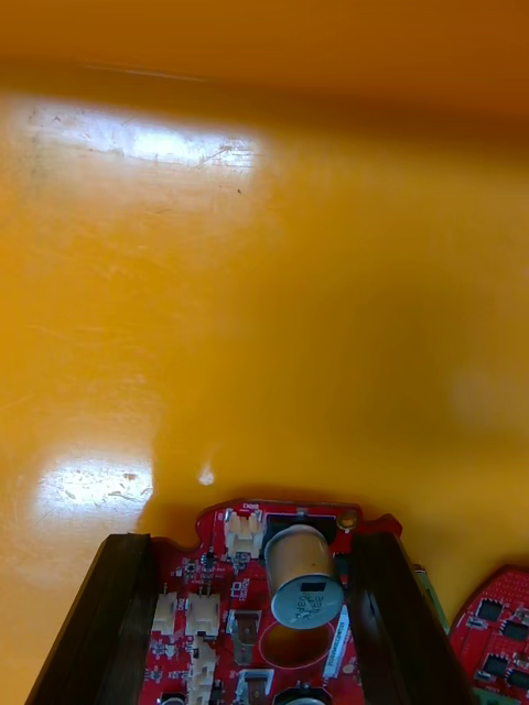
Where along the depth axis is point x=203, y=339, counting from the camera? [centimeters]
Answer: approx. 10.1 cm
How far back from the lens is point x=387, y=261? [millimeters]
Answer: approx. 93 mm
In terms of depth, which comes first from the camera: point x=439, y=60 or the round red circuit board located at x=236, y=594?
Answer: point x=439, y=60
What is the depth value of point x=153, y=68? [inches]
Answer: approx. 3.3 in
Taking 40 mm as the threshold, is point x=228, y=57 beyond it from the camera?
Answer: yes
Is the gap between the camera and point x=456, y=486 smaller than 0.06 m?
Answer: no
